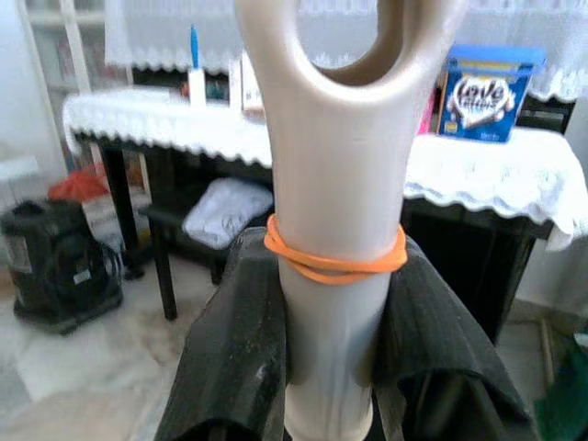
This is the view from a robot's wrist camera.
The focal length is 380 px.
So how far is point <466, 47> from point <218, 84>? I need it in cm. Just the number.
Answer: 72.1
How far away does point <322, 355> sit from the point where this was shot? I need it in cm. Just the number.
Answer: 7.0
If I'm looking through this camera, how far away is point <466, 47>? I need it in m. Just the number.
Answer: 0.730
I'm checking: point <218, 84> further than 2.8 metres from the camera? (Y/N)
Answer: N.
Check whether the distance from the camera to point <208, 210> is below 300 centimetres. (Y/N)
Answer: Y.
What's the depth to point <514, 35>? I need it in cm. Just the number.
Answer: 86.1
